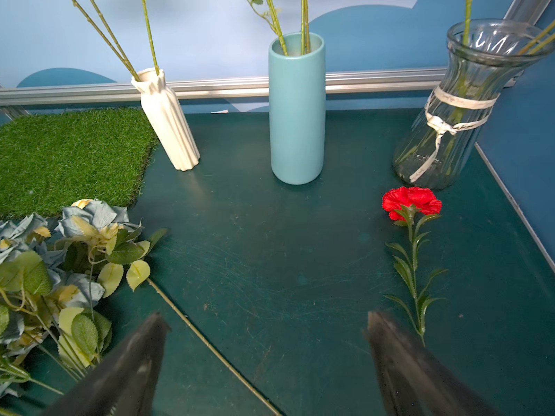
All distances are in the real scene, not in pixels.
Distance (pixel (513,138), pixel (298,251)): 44.8 centimetres.
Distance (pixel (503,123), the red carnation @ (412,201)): 30.2 centimetres.
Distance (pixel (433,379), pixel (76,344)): 38.2 centimetres.
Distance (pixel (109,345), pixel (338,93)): 60.9 centimetres.
